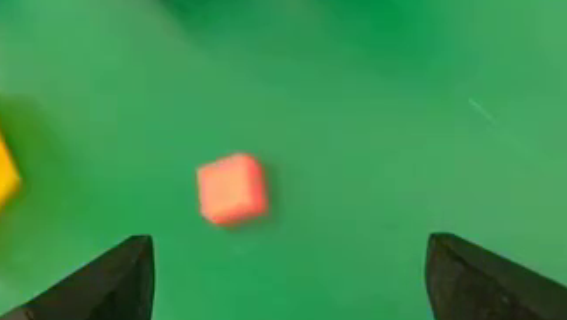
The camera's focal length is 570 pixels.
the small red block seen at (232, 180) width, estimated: 3.5cm
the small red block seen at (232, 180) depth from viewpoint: 30.0cm
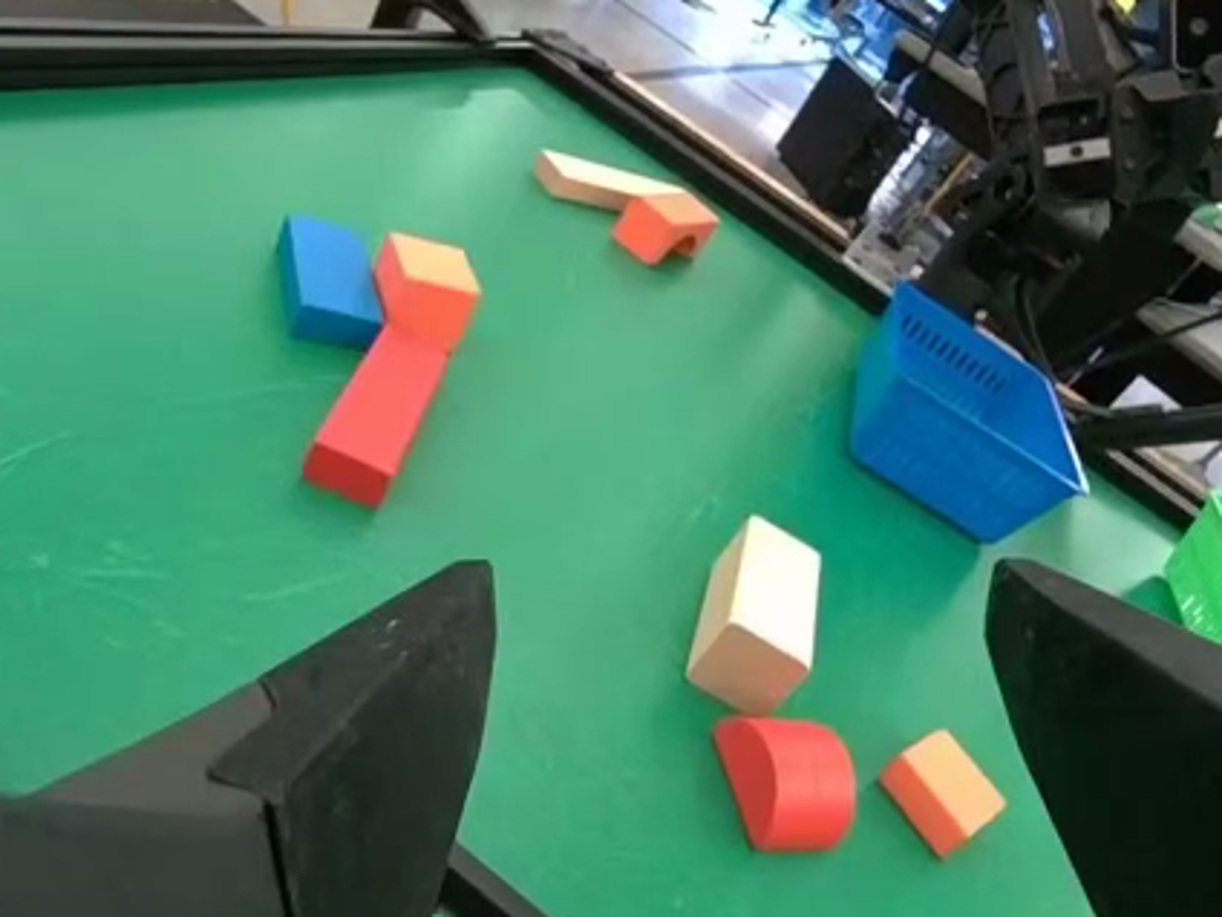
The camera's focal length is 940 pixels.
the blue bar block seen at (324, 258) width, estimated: 3.1cm
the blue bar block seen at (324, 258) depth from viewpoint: 34.7cm
